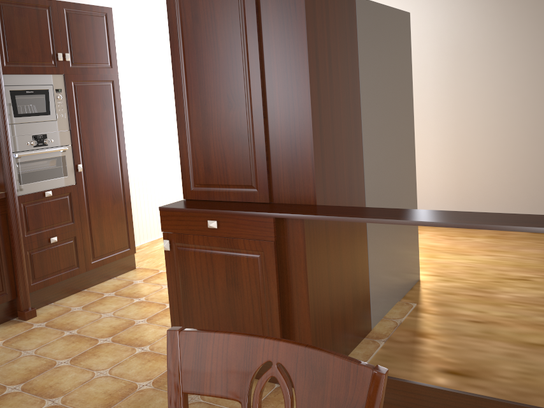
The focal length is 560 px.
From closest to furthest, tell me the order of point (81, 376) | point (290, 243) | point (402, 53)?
point (290, 243), point (81, 376), point (402, 53)

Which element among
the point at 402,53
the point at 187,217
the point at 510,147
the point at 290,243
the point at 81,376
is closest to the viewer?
the point at 290,243

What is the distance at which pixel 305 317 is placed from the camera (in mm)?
2450

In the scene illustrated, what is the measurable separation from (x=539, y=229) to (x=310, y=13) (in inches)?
48.8

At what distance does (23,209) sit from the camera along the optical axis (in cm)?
360

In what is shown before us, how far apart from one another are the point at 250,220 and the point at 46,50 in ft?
7.10

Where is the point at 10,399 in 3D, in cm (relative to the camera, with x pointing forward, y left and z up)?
(261, 119, -88)

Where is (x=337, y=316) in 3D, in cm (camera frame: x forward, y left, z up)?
(268, -31, -52)

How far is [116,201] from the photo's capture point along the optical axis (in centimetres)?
427

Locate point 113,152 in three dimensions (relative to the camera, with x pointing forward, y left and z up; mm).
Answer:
(4211, 1196, 391)

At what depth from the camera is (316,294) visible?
2482 mm

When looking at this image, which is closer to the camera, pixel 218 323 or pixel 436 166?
pixel 218 323

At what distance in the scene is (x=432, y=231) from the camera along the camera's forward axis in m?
5.07

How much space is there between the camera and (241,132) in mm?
2556

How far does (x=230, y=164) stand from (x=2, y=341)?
1778mm

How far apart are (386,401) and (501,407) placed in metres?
0.44

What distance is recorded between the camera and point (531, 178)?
5.10 m

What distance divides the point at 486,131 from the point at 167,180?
3.10m

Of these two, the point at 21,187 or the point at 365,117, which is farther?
the point at 21,187

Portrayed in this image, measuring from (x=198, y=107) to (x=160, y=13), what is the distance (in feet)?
10.4

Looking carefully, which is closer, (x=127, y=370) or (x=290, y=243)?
(x=290, y=243)

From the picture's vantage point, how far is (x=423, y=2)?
17.2ft

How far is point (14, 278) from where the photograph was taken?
3.57 metres
